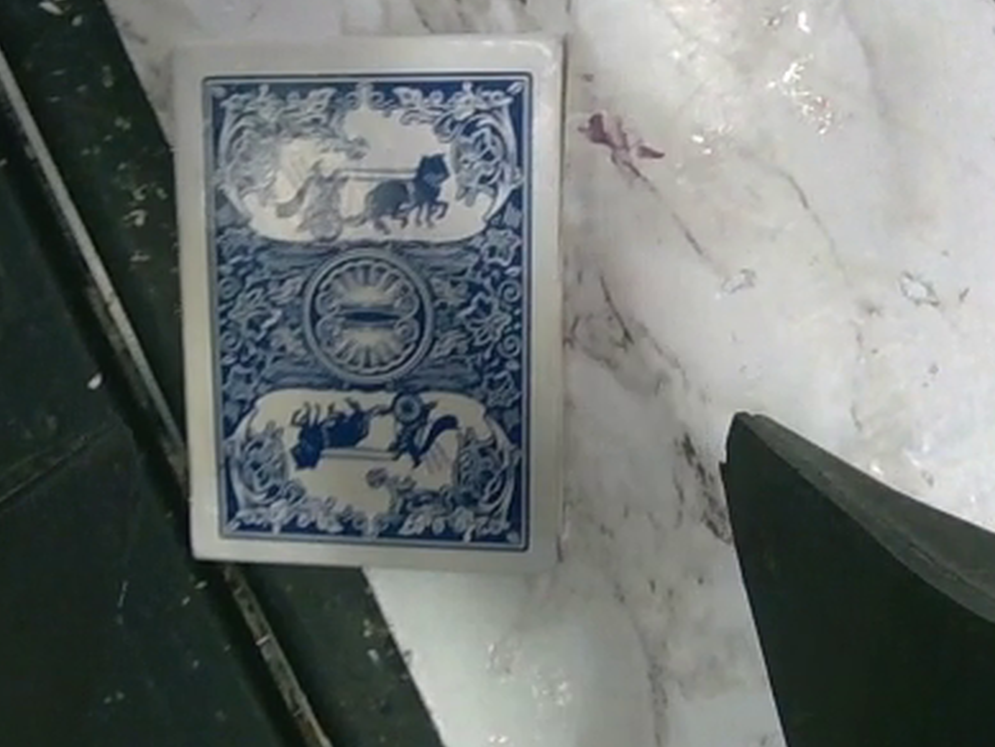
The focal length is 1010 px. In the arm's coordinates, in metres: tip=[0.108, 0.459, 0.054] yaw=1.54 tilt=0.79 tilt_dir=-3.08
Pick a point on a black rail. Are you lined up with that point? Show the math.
Black rail: pixel (60, 287)
Going straight down, the gripper lands at: (445, 419)
Error right in the image ≈ -0.079 m
Error up in the image ≈ 0.022 m
Image right, in the arm's axes = (cos(yaw), sin(yaw)) = (cos(1.54), sin(1.54)) = (0.031, 1.000)
Image up, in the arm's axes = (-sin(yaw), cos(yaw)) = (-1.000, 0.031)
Move = error right * image right + error up * image up = -0.079 * (0.031, 1.000) + 0.022 * (-1.000, 0.031) = (-0.024, -0.078) m
Goal = tip + move = (0.108, 0.459) + (-0.024, -0.078) = (0.084, 0.381) m
Distance to move = sqrt((-0.024)^2 + (-0.078)^2) = 0.082 m
Lined up (within 0.02 m)? 0.082 >= 0.02, so no
